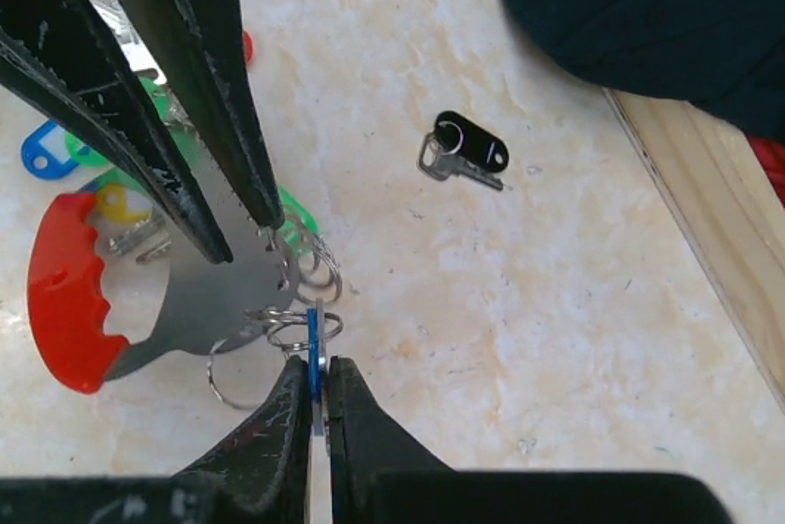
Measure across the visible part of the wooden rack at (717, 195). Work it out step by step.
Physical size ≈ 5.3 cm
Opposite edges: (699, 260), (784, 212)
Size in pixels = √((784 − 699)² + (260 − 212)²) = 98 px
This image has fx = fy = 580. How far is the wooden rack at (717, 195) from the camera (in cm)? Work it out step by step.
Distance from the camera = focal length × physical size / size in pixels = 580 × 5.3 / 98 = 31.4 cm
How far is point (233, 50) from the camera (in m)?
0.11
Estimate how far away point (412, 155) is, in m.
0.31
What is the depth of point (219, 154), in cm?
13.6
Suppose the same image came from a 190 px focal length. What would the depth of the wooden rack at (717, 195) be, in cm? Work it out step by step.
Distance from the camera = focal length × physical size / size in pixels = 190 × 5.3 / 98 = 10.3 cm
